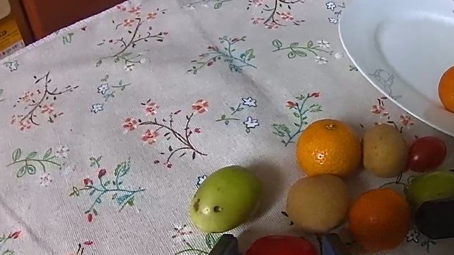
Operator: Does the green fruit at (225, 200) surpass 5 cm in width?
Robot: no
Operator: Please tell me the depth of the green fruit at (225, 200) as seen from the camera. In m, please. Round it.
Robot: roughly 0.16 m
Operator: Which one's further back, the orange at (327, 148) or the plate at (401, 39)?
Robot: the plate
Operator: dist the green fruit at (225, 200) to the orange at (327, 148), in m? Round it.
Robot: roughly 0.06 m
